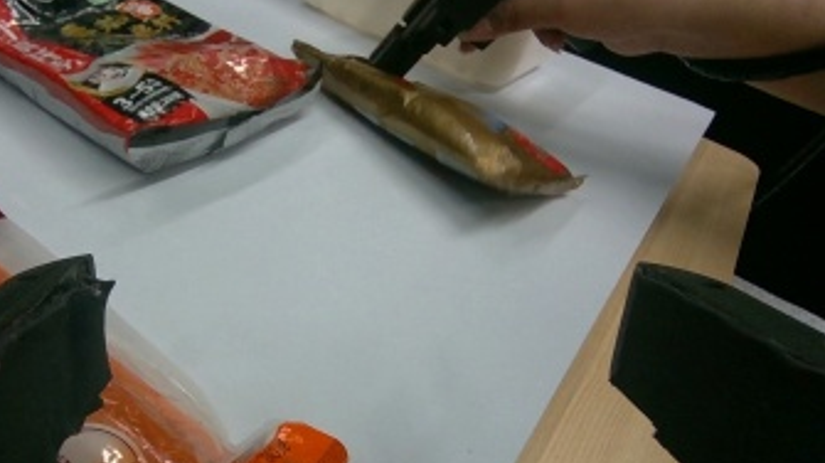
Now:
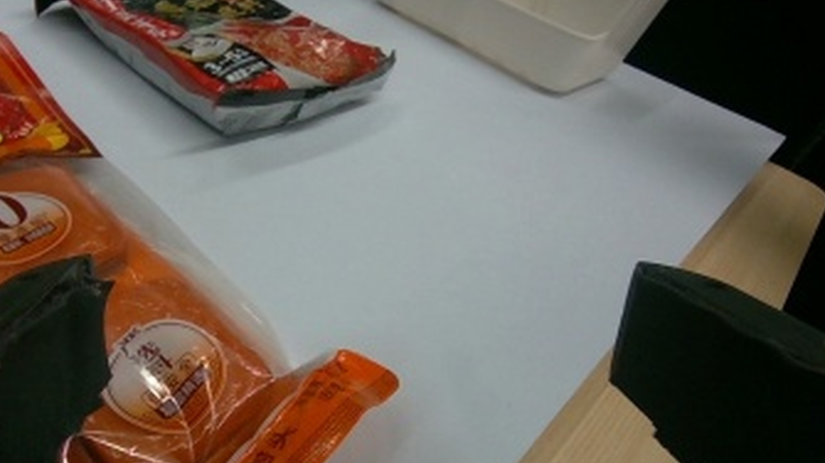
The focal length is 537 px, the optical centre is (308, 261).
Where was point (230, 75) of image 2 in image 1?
[142, 110]
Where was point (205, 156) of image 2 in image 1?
[124, 200]
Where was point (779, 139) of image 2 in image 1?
[709, 115]
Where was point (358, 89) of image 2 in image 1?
[287, 107]
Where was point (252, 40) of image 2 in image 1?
[165, 67]
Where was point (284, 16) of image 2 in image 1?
[203, 31]
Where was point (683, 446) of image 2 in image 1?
on the gripper
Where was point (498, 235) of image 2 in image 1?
[445, 254]
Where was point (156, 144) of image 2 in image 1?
[68, 192]
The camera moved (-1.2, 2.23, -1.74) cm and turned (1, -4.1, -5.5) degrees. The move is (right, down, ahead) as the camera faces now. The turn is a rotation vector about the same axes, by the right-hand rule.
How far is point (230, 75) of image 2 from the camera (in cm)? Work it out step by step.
In image 1: (142, 110)
Lens distortion: small
Without the rotation = (142, 110) rotated by (-1, 4.1, 5.5) degrees = (198, 110)
Shift in y = 110 - 75 = 35 px
Pixels from centre = 110 - 261 = -151 px
Depth = (focal length * move down - pixels from centre * move ahead) / shift = (537 * 2.23 - (-151) * (-1.74)) / 35 = (1197.51 - 262.74) / 35 = 934.77 / 35 = 26.7 cm
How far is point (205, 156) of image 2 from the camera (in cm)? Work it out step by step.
In image 1: (124, 200)
Lens distortion: small
Without the rotation = (124, 200) rotated by (-1, 4.1, 5.5) degrees = (172, 196)
Shift in y = 196 - 156 = 40 px
Pixels from centre = 196 - 261 = -65 px
Depth = (focal length * move down - pixels from centre * move ahead) / shift = (537 * 2.23 - (-65) * (-1.74)) / 40 = (1197.51 - 113.1) / 40 = 1084.41 / 40 = 27.1 cm
